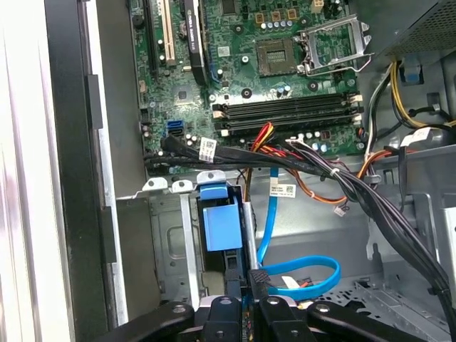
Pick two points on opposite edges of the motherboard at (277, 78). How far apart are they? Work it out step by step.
Real span ≈ 24.5 cm
Edge pixels: (137, 78), (355, 78)
Span in the image = 355 - 137 = 218 px
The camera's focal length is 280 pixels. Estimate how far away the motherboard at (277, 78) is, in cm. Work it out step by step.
Distance from the camera = focal length * real span / span in the image = 280 * 24.5 / 218 = 31.5 cm
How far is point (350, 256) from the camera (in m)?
0.324
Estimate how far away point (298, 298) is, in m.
0.165
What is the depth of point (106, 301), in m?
0.152
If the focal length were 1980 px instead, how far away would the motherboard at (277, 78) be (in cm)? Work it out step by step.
Distance from the camera = focal length * real span / span in the image = 1980 * 24.5 / 218 = 222.5 cm
